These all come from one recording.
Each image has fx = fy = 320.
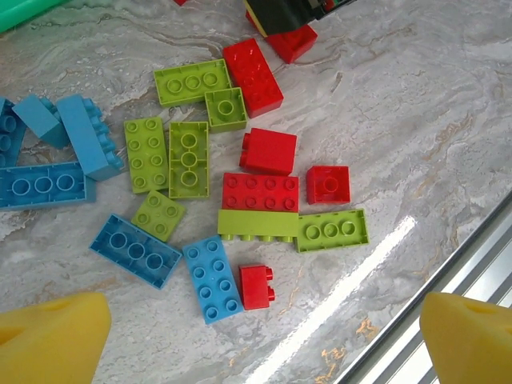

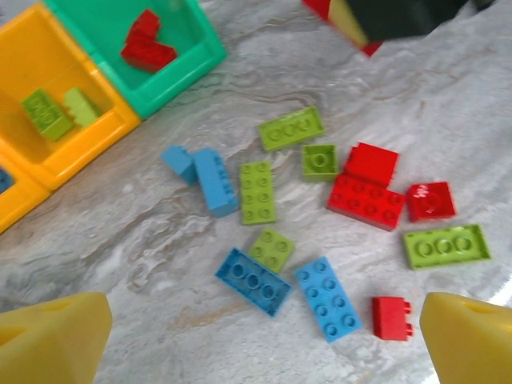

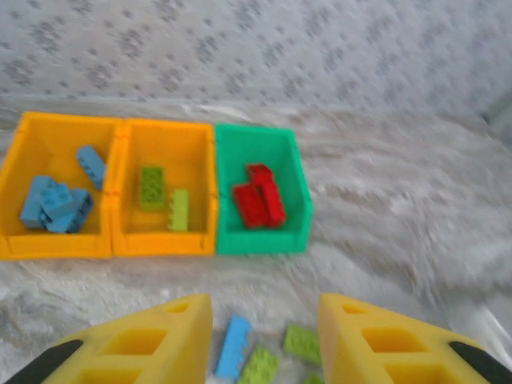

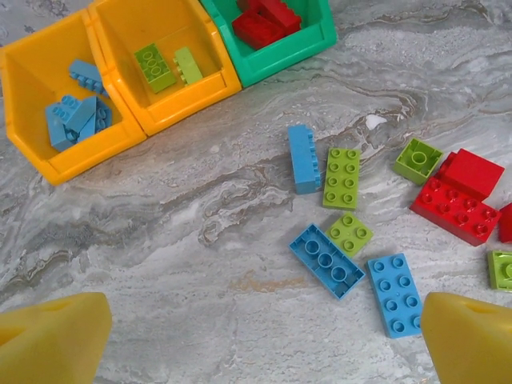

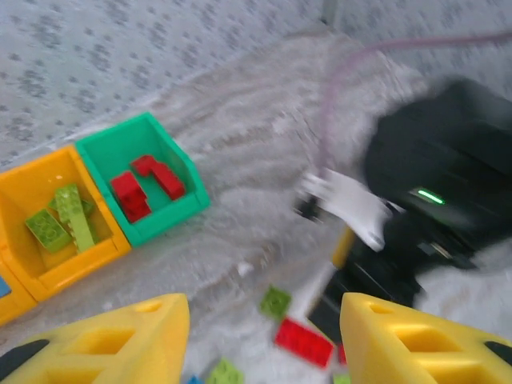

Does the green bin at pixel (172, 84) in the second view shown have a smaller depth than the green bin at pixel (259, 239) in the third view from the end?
yep

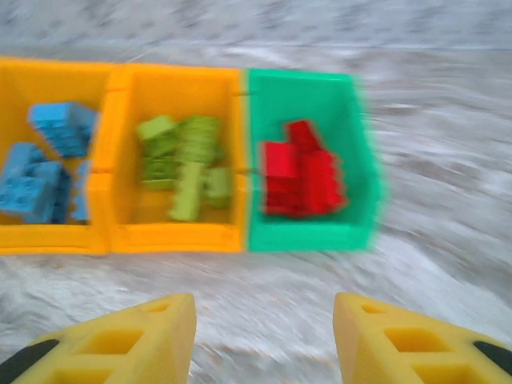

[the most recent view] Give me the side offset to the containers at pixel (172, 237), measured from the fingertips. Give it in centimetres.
8.1 cm left

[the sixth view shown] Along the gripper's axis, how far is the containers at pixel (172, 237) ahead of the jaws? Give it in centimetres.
16.5 cm

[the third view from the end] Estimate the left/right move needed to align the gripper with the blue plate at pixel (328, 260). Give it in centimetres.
5.8 cm right

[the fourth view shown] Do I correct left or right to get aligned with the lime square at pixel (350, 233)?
right

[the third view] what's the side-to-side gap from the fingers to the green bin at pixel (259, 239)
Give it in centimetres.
0.5 cm left

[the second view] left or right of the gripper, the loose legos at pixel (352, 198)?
right

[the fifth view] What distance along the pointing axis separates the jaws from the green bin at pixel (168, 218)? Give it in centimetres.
30.1 cm

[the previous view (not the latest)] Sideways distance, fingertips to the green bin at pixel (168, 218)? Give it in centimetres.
13.0 cm left

